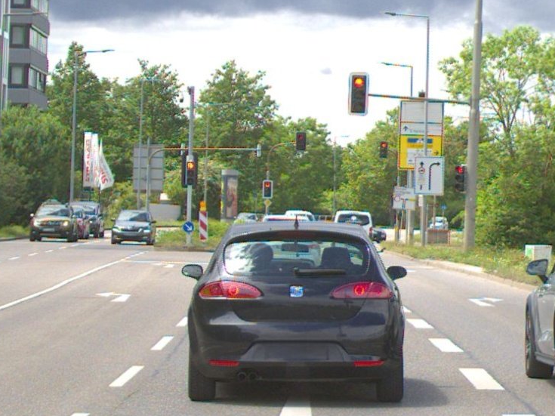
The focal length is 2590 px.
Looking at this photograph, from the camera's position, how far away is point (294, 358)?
19398 millimetres

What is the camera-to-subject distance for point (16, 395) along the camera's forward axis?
20.9m

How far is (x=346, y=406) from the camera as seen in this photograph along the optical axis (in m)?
20.3

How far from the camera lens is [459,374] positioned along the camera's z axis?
24.4 m

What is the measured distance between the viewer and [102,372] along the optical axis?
2420cm

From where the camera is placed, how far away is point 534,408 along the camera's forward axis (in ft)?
66.6

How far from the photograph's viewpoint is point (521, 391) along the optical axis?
73.1ft
